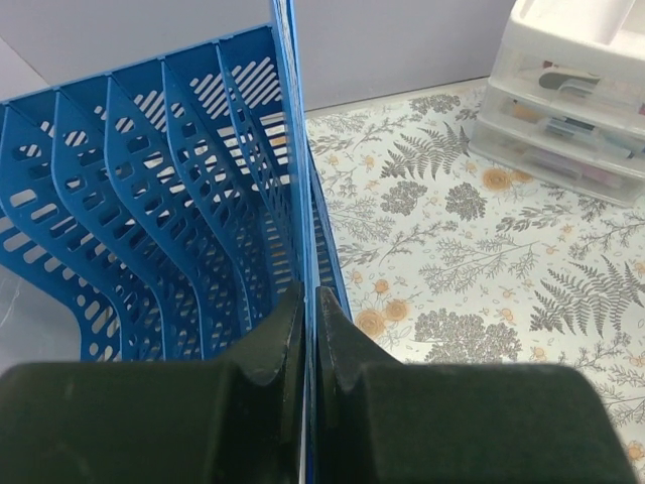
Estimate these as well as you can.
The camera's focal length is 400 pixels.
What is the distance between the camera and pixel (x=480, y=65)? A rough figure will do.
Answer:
0.66m
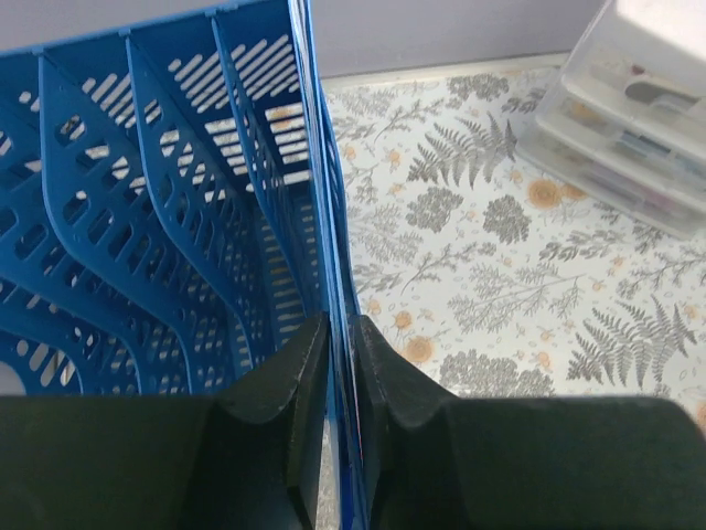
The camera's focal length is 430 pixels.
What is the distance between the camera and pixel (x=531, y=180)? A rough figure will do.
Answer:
0.54m
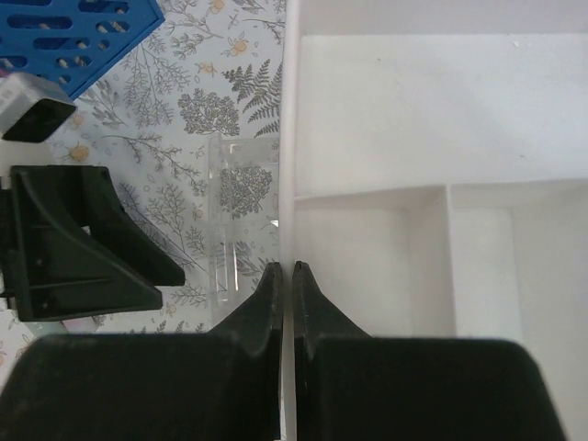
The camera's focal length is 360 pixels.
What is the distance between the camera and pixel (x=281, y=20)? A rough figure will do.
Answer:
0.40m
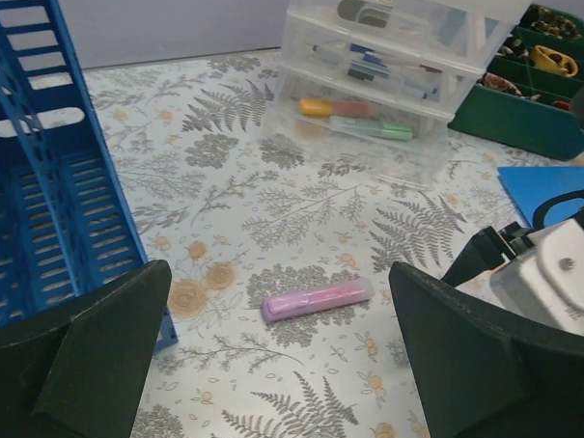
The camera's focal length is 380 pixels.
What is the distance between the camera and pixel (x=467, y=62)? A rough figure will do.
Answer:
0.42m
